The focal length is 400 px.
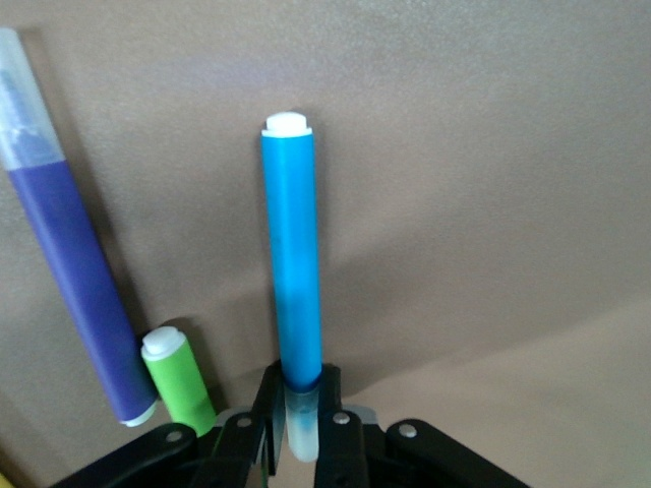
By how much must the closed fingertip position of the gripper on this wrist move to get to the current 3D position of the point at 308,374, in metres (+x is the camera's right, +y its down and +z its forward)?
(0.004, -0.013, -0.020)

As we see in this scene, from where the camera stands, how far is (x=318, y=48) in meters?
0.119

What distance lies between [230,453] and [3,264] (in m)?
0.103

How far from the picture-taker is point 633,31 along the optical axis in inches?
4.94

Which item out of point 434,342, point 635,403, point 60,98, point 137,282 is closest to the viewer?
point 60,98

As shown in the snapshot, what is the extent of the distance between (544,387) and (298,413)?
0.112 meters

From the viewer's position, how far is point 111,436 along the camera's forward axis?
16.2cm

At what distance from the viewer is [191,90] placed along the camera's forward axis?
12.0 centimetres

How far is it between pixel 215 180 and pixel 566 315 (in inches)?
5.87

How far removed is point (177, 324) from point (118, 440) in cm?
6.3

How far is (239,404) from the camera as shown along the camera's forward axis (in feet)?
0.533

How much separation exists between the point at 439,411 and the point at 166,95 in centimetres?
16.5

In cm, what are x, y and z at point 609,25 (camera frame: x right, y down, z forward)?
(9.0, -7.0, 12.4)

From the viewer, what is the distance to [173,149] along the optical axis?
12.5 cm

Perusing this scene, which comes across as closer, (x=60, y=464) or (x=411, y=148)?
(x=411, y=148)

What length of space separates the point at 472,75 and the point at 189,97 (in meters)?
0.089

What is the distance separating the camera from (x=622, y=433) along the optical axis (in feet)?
0.626

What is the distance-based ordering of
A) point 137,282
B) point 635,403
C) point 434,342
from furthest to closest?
1. point 635,403
2. point 434,342
3. point 137,282

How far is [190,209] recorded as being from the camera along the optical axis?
132 millimetres

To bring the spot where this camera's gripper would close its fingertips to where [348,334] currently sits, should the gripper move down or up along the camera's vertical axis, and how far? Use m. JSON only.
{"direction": "up", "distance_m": 0.025}

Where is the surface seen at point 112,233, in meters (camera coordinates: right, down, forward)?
(-0.073, -0.004, 0.132)

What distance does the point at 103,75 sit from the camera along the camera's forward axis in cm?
11.6

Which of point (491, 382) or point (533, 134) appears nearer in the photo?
point (533, 134)

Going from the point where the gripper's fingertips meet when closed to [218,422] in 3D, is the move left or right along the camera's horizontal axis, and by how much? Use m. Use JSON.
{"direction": "left", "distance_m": 0.027}

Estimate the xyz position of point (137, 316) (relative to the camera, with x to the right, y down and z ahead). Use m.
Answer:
(-0.070, 0.026, 0.143)

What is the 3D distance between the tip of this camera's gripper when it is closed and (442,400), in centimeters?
6.3

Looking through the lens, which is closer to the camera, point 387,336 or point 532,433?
point 387,336
